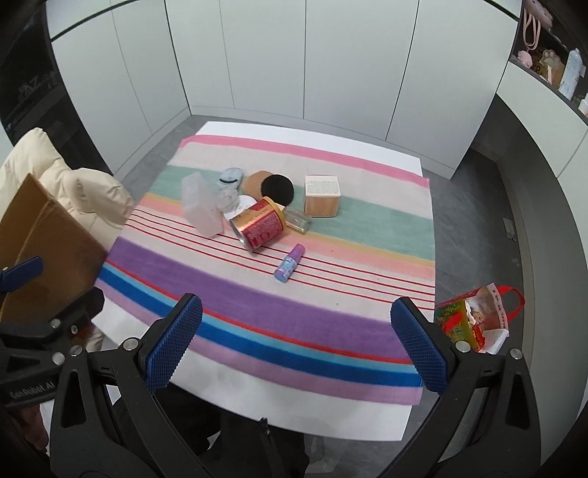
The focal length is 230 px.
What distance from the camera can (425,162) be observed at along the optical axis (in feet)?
3.482

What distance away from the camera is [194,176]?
30.5cm

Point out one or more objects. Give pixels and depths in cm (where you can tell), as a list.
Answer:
- striped cloth (330,305): 28.5 cm
- purple tube (289,263): 29.8 cm
- clear plastic box (200,206)
- black puff (278,189): 36.0 cm
- tan cube box (322,195): 31.8 cm
- tan puff (255,182): 37.7 cm

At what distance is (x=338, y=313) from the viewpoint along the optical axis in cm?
28.0

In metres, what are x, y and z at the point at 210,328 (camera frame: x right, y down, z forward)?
(-0.112, 0.129, 0.266)

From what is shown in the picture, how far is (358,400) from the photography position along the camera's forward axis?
215 millimetres

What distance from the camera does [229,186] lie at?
0.373 meters

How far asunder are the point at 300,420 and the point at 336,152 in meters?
0.469

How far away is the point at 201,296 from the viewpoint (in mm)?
290

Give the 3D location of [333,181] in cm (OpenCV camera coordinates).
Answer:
(5.8, -7.6, 33.2)

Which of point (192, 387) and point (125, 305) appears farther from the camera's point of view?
point (125, 305)

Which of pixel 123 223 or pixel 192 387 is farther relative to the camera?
pixel 123 223

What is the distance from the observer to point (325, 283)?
30.2 cm

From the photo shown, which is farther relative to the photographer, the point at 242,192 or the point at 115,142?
the point at 115,142

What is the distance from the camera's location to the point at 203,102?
4.235ft

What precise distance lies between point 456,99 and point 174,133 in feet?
5.486

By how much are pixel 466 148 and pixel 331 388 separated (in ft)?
3.987

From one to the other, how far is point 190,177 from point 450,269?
0.977 meters
